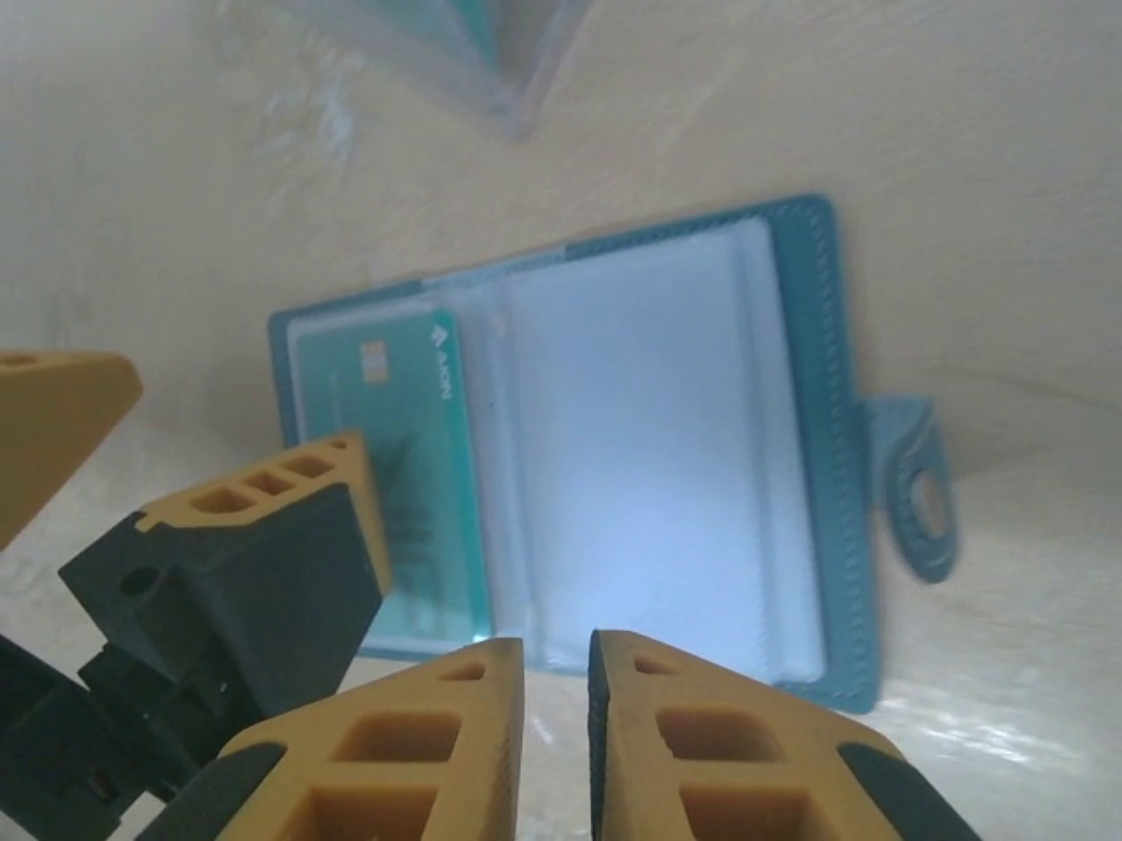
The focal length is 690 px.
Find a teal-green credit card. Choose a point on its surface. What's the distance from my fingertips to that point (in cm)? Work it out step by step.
Where the fingertips would meet: at (561, 665), depth ≈ 9.4 cm
Teal-green credit card: at (379, 372), depth ≈ 19.0 cm
Ahead = object depth - fingertip depth = 19.0 - 9.4 = 9.6 cm
Right of the fingertips ≈ -4.9 cm
Down from the fingertips ≈ -4.6 cm
Total distance = sqrt(ahead^2 + right^2 + down^2) = sqrt(9.6^2 + (-4.9)^2 + (-4.6)^2) = 11.7 cm
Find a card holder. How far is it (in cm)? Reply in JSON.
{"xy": [703, 319], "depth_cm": 15.1}
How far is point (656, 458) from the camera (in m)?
0.158
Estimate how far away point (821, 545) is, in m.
0.144
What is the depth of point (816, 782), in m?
0.059
